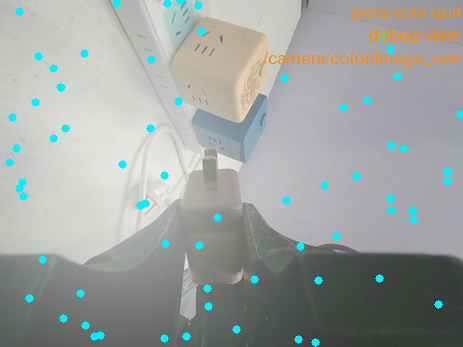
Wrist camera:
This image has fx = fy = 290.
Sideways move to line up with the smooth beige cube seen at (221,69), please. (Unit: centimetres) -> 0.1 right
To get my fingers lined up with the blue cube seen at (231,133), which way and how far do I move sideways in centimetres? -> 1.0 right
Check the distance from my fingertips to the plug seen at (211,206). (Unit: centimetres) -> 3.1
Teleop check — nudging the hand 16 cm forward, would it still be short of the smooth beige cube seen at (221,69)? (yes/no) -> No
